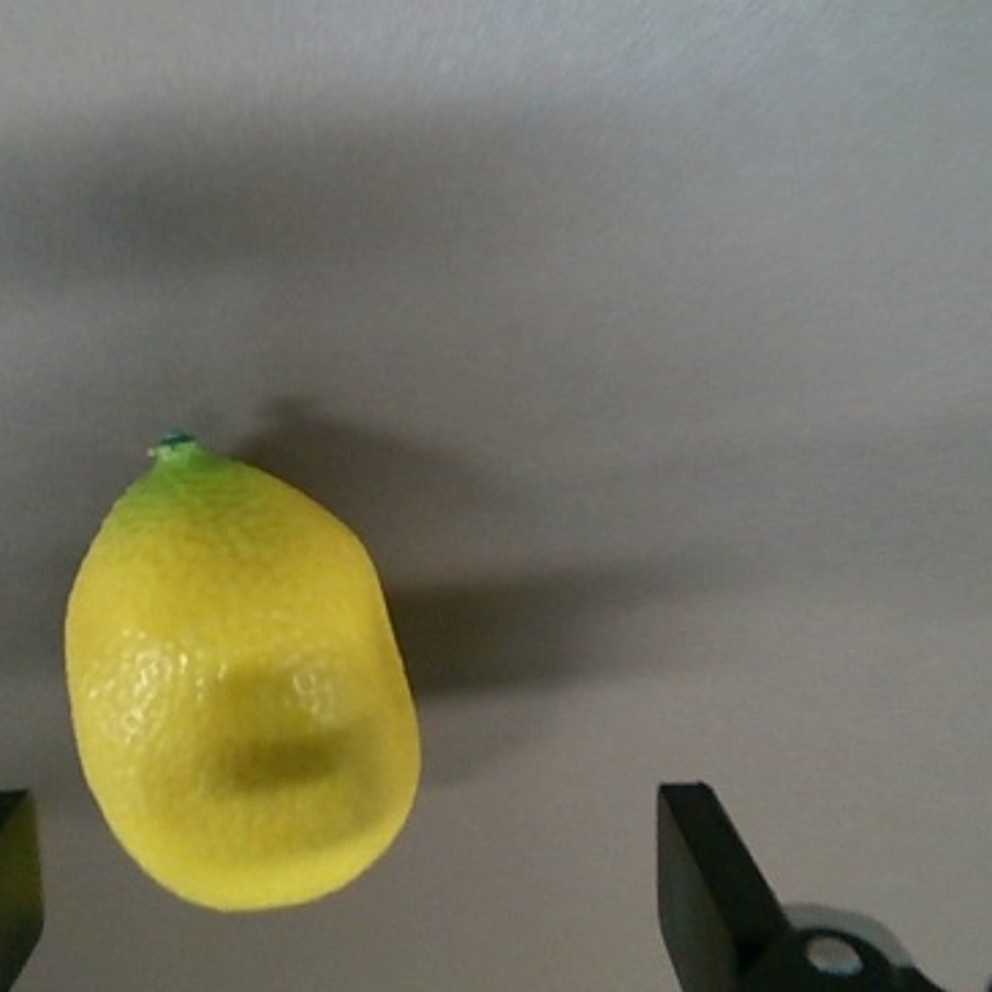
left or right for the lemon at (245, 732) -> Left.
